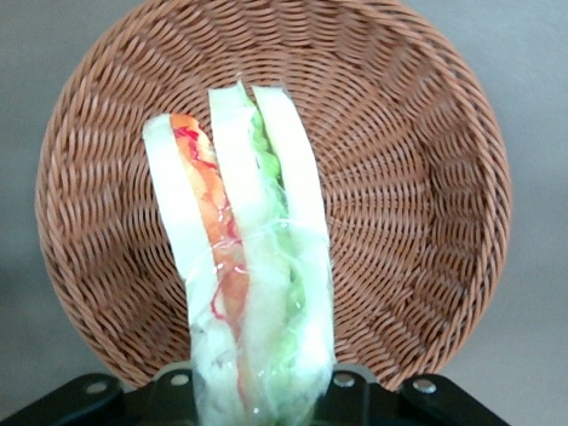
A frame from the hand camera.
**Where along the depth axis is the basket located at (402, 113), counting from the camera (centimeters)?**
I'd estimate 31.3 centimeters.

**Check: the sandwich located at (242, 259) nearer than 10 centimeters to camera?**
No

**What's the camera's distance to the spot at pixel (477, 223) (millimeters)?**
It's about 287 millimeters away.

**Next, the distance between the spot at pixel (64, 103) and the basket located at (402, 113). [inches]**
The distance is about 8.4 inches.

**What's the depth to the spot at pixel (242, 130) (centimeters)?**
I'd say 15.3 centimeters.

